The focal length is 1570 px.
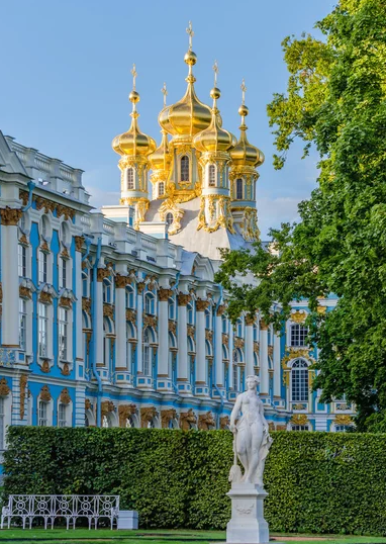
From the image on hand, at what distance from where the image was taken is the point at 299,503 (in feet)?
128

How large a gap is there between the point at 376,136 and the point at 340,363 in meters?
8.79

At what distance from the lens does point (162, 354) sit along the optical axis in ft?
260

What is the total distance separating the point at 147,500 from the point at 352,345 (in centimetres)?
681

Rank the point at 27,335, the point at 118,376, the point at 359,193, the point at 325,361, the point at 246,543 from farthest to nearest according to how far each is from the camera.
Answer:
the point at 118,376, the point at 27,335, the point at 325,361, the point at 359,193, the point at 246,543

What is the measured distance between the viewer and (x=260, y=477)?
30.2 m

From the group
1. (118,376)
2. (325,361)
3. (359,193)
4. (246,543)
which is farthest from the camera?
(118,376)

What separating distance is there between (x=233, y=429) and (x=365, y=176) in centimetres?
1044

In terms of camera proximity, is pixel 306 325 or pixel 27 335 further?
pixel 27 335

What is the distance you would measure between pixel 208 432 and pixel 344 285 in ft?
17.1

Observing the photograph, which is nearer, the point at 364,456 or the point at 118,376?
the point at 364,456

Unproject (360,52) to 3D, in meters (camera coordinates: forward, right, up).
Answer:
(39.38, 4.21, 5.53)

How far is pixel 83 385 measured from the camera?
62.7 meters

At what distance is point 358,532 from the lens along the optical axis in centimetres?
3868

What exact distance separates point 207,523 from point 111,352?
112 feet

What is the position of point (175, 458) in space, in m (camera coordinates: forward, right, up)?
(39.63, -0.45, -4.72)

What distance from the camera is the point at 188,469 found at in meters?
39.5

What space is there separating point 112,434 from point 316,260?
713 centimetres

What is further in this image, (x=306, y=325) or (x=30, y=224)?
(x=30, y=224)

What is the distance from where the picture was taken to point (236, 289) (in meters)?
49.3

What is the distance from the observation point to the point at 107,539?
108 feet

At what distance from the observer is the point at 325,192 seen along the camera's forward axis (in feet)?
134

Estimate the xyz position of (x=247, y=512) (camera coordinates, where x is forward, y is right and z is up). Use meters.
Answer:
(29.91, 1.03, -4.58)
